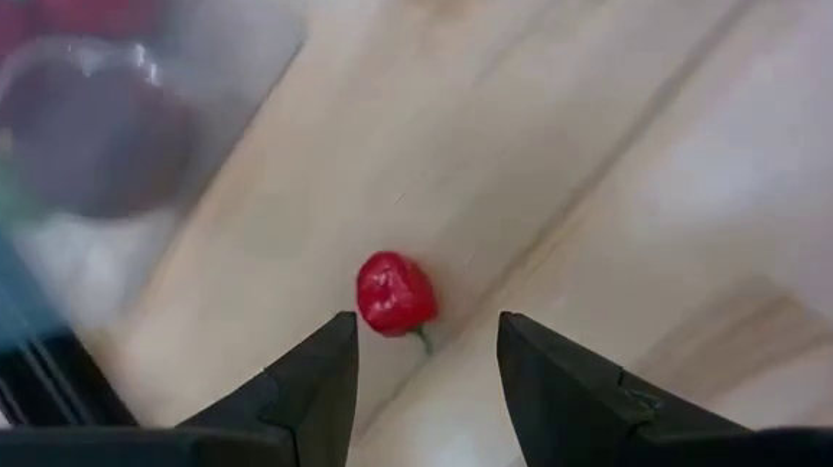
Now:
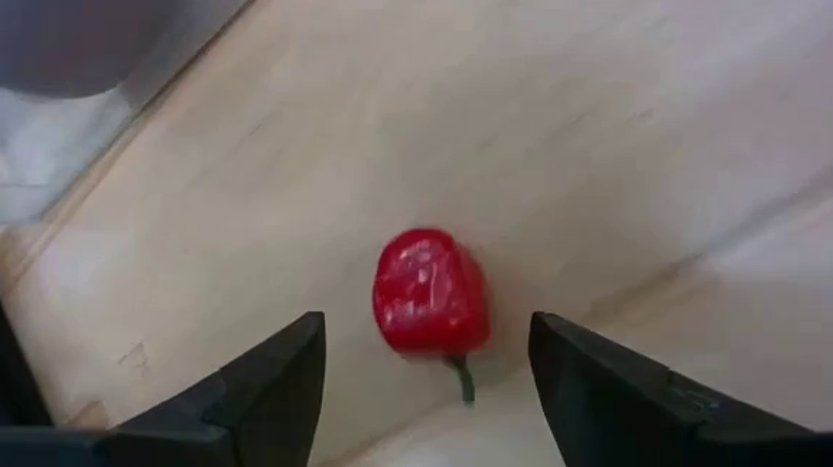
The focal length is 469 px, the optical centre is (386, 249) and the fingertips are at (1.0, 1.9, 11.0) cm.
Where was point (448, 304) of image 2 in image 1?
[406, 297]
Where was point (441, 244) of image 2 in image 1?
[391, 260]
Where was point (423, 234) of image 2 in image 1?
[382, 255]
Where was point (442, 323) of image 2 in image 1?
[404, 309]
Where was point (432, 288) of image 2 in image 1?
[393, 289]
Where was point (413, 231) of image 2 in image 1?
[376, 255]
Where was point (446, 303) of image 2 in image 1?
[404, 296]
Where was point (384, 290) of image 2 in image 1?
[364, 296]
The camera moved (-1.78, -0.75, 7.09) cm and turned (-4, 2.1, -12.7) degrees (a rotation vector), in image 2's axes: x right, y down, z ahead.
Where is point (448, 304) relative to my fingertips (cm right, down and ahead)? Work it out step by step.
In image 1: (406, 297)
Lens distortion: small
With the camera's turn undone = (406, 297) rotated by (4, -2.1, 12.7) degrees = (381, 266)
Parallax in x = 381 - 448 = -67 px
Pixels from centre = 381 - 386 = -5 px
Depth = (focal length · move right - pixels from centre · move ahead) / parallax = (469 · (-1.78) - (-5) · 7.09) / (-67) = (-834.82 - (-35.45)) / (-67) = -799.37 / (-67) = 11.9 cm
Right of the camera = (x - centre x) · depth / focal length = (448 - 386) · 11.9 / 469 = 1.6 cm
Down from the camera = (y - centre y) · depth / focal length = (304 - 249) · 11.9 / 469 = 1.4 cm
From the fingertips = (right, down, depth) - fingertips = (1.6, 1.4, 11.9) - (1.0, 1.9, 11.0) = (0.6, -0.5, 0.9) cm
Between the fingers? maybe
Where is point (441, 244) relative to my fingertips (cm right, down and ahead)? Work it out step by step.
In image 1: (391, 260)
Lens distortion: small
With the camera's turn undone = (391, 260) rotated by (4, -2.1, 12.7) degrees = (375, 226)
Parallax in x = 375 - 441 = -66 px
Pixels from centre = 375 - 386 = -11 px
Depth = (focal length · move right - pixels from centre · move ahead) / parallax = (469 · (-1.78) - (-11) · 7.09) / (-66) = (-834.82 - (-77.99)) / (-66) = -756.83 / (-66) = 11.5 cm
Right of the camera = (x - centre x) · depth / focal length = (441 - 386) · 11.5 / 469 = 1.3 cm
Down from the camera = (y - centre y) · depth / focal length = (244 - 249) · 11.5 / 469 = -0.1 cm
From the fingertips = (right, down, depth) - fingertips = (1.3, -0.1, 11.5) - (1.0, 1.9, 11.0) = (0.3, -2.0, 0.5) cm
Between the fingers? maybe
